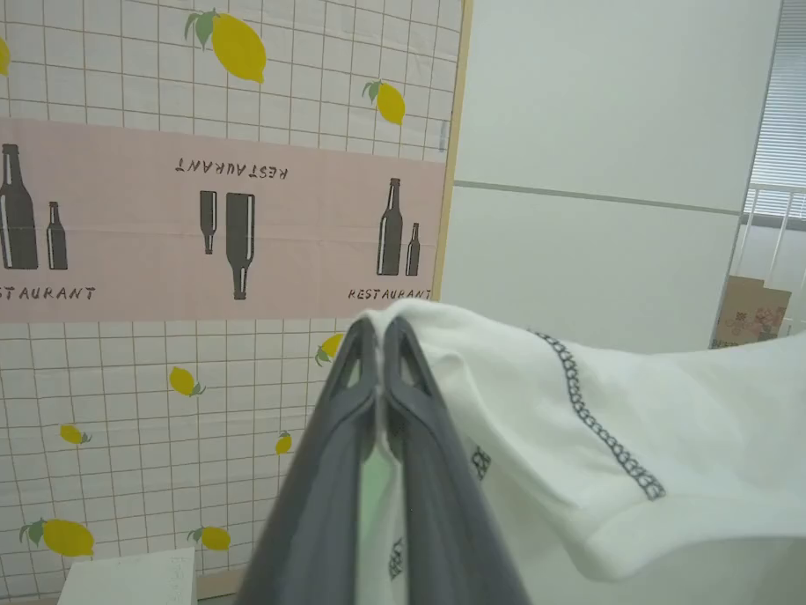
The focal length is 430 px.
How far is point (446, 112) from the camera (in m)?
0.777
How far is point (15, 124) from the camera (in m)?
0.589
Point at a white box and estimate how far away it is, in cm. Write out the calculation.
Location: (128, 590)
Opposite edges: (62, 590), (198, 590)
Size in the image = 198 - 62 = 136 px
Actual size ~ 23.6 cm
Distance = focal length * actual size / size in the image = 430 * 23.6 / 136 = 74.6 cm
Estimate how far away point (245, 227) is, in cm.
72.7
